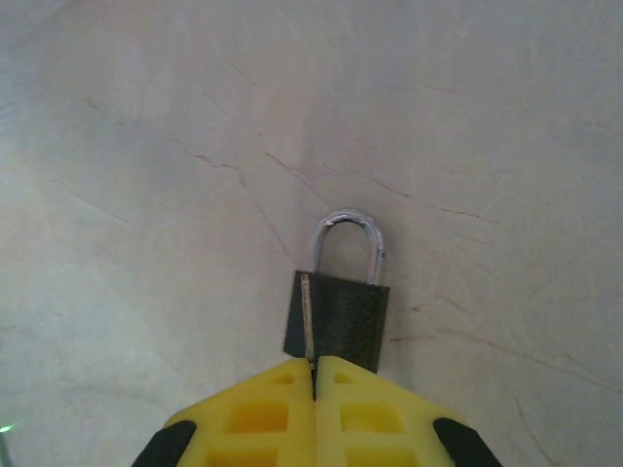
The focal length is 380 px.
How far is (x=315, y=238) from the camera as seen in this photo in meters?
0.132

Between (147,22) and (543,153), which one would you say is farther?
(147,22)

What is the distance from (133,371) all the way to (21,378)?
11.5cm

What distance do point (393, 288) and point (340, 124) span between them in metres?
0.061

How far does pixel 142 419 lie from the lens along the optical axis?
6.96 inches

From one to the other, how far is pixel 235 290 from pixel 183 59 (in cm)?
11.8

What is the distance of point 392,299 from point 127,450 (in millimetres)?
152

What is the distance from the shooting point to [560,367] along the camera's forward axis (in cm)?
9.6

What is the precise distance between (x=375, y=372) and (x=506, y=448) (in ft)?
0.127

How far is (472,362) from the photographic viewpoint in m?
0.107

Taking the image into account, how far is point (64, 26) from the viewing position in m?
0.257

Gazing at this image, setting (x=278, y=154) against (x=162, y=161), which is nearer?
(x=278, y=154)

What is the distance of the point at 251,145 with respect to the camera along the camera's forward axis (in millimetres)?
158

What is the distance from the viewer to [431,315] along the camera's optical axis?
0.114m

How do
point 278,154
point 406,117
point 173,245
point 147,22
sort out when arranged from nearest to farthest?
1. point 406,117
2. point 278,154
3. point 173,245
4. point 147,22

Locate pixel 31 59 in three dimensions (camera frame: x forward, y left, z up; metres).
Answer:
(0.280, 0.204, 0.130)

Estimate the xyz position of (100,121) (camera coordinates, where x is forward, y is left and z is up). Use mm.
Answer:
(222, 120, 66)

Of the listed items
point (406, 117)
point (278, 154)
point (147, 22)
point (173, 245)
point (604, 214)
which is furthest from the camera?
point (147, 22)

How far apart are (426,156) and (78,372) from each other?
211 millimetres

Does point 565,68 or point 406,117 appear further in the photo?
point 406,117

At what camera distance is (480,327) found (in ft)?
0.350

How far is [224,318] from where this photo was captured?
0.157 metres

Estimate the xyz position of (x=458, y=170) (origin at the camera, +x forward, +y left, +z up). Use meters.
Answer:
(0.114, -0.045, 0.019)
